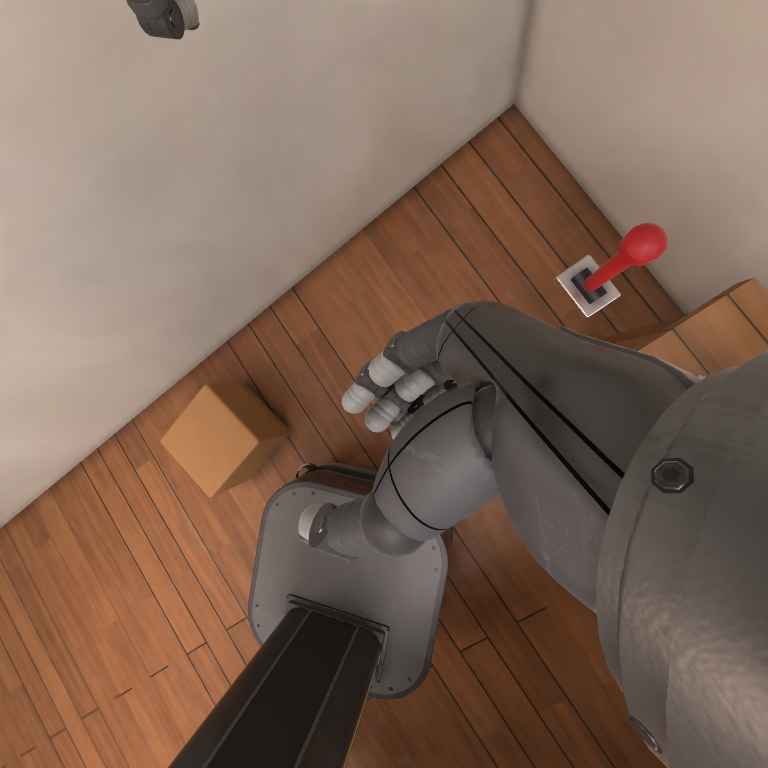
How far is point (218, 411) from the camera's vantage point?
0.981 m

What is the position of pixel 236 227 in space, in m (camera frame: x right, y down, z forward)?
(-0.303, -0.321, 0.767)

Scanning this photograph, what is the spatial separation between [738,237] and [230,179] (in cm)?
87.6

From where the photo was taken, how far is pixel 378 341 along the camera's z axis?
1066mm

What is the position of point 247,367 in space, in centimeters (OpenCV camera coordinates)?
(-42.4, -5.1, 116.1)

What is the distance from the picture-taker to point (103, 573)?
130.2cm

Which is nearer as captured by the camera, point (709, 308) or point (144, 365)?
point (709, 308)

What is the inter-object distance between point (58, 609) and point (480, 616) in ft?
4.880

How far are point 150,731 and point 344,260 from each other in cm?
169.1

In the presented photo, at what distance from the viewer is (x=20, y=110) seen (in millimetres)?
413

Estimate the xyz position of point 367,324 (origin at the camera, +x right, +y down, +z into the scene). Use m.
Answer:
(-0.047, -0.171, 1.072)

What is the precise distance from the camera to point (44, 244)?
1.839ft

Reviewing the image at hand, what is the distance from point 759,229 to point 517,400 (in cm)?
80.8

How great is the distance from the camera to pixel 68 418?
3.352 ft

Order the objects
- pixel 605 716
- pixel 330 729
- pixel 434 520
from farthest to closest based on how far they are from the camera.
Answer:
pixel 605 716 → pixel 330 729 → pixel 434 520

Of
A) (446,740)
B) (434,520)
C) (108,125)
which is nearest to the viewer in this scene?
(434,520)

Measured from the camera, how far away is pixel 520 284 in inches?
38.48

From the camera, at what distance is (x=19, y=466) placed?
1091mm

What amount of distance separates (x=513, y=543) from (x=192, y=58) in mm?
1143

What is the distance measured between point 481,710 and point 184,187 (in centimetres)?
141.3

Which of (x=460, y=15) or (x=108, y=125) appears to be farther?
(x=460, y=15)

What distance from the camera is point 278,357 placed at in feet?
3.729

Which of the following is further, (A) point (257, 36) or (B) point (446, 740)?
(B) point (446, 740)
